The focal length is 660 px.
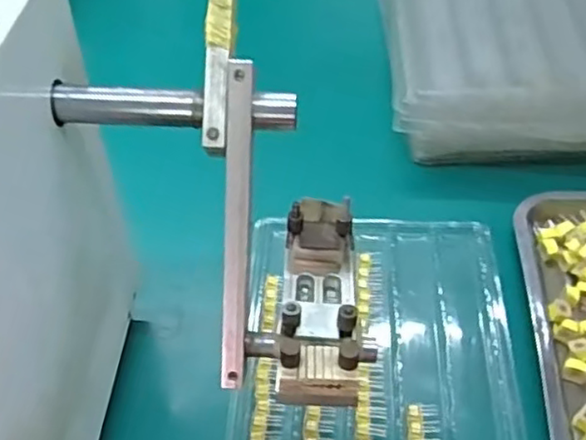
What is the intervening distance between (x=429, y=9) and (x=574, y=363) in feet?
1.319

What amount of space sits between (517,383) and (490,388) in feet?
0.066

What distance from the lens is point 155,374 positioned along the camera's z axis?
53.0 cm

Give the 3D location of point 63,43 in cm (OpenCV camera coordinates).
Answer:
(-12.4, -9.4, 36.7)

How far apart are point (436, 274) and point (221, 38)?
0.304 metres

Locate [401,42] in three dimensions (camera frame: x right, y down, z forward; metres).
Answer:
(0.107, -0.172, 0.683)

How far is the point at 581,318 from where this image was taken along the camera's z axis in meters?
0.535

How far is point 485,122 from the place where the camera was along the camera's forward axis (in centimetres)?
61.7

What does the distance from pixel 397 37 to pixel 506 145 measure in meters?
0.157

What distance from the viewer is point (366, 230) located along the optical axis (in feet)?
1.982

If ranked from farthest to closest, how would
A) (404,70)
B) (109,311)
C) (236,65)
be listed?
(404,70), (109,311), (236,65)

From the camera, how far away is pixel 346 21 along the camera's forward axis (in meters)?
0.967

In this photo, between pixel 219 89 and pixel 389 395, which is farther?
pixel 389 395

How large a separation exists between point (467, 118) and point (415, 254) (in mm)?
134

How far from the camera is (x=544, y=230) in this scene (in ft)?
1.920

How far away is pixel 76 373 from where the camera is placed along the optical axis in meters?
0.397

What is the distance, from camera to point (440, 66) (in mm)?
644

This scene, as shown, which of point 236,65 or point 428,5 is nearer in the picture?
point 236,65

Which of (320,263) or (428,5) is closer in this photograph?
(320,263)

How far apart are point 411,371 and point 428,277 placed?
0.304 feet

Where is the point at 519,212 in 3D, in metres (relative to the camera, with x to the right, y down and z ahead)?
(0.198, -0.004, 0.590)

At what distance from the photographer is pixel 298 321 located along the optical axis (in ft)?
1.076

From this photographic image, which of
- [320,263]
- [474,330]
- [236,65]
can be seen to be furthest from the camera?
[474,330]
